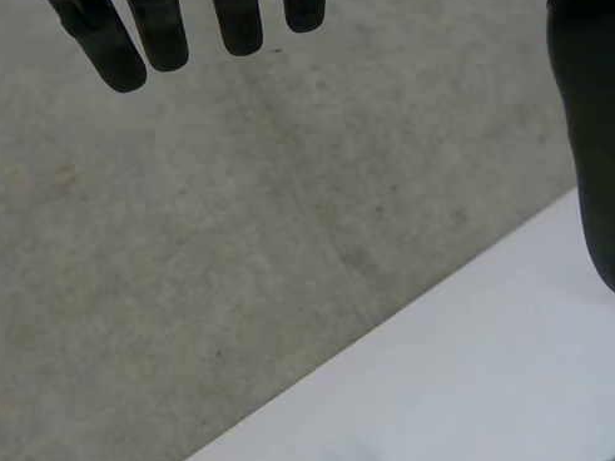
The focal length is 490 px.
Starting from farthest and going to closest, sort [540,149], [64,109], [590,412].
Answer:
[540,149] > [64,109] > [590,412]

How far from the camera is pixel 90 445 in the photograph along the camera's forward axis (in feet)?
2.160

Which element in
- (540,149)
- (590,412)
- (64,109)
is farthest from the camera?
(540,149)

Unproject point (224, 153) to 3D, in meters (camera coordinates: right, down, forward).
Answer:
(-0.113, -0.106, 0.670)

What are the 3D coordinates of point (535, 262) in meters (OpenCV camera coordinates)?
(0.322, 0.045, 0.688)

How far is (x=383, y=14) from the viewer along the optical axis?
710mm

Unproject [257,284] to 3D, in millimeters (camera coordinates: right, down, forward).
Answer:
(-70, 76, 696)

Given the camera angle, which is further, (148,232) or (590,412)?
(148,232)

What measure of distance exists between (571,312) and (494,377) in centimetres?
13.1

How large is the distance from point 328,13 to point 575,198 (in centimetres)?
49.1

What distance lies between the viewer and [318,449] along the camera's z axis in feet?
1.824

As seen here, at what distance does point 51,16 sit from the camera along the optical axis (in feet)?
1.980

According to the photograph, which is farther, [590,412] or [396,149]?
[396,149]

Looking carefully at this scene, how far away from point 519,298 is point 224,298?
392 mm

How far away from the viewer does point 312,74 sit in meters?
0.691

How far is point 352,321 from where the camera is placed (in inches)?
29.04

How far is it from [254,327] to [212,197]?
0.632 ft

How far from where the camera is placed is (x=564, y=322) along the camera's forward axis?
0.561 m

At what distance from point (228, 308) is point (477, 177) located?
434 millimetres

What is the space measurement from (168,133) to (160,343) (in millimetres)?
282

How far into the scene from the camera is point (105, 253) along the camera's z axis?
643 mm

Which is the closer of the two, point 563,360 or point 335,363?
point 563,360

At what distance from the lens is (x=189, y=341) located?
679 mm
